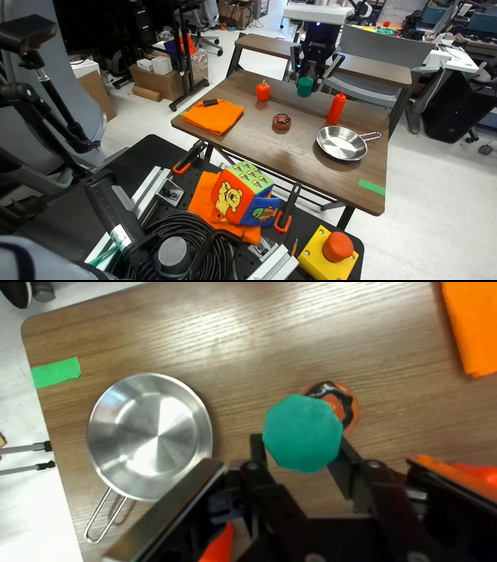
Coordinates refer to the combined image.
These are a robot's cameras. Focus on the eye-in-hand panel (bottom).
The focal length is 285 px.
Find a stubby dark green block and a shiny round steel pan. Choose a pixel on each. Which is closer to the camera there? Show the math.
Stubby dark green block: pixel (302, 430), depth ≈ 14.6 cm
Shiny round steel pan: pixel (151, 437), depth ≈ 32.3 cm
Comparison: 14.6 < 32.3
Answer: stubby dark green block
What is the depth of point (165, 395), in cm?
31.5
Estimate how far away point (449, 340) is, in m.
0.29
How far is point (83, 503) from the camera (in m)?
0.34
